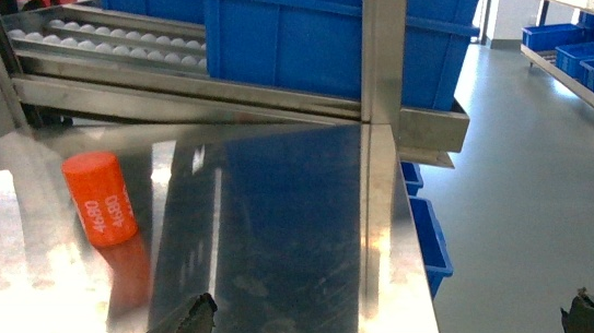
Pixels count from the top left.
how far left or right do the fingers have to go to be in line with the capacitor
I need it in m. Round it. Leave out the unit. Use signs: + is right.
-0.25

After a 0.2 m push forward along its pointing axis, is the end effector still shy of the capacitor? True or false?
True

